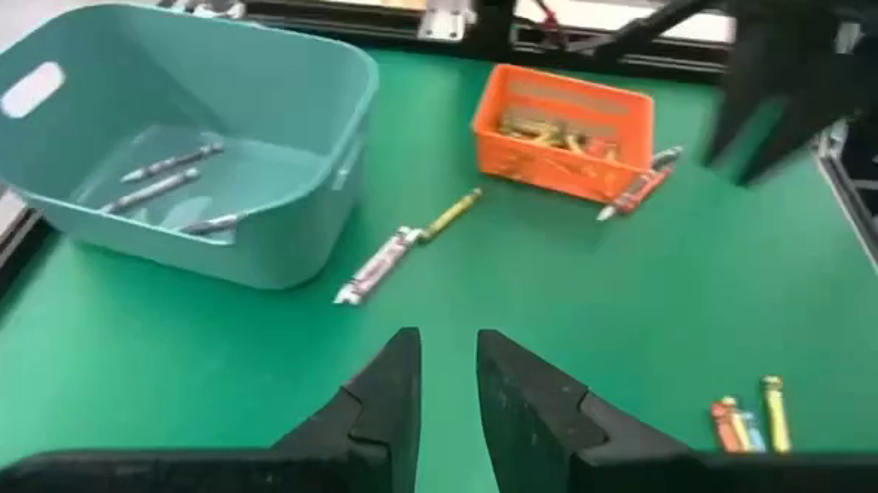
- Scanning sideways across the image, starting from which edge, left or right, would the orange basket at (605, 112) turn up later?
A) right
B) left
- B) left
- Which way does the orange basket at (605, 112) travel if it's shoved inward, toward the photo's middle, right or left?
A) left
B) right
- A) left
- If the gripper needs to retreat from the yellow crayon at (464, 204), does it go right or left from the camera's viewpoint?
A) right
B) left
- B) left
